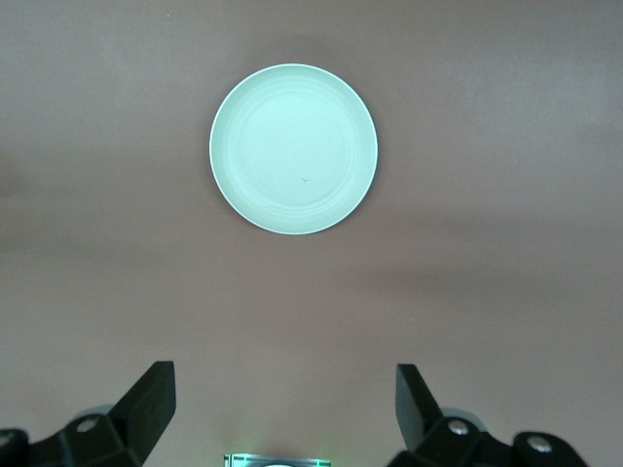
The up/down move of the end effector in its own frame that lines it up with the mint green plate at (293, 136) is 15.2 cm up.
The fingertips would draw even with the mint green plate after a forward move of 37.2 cm.
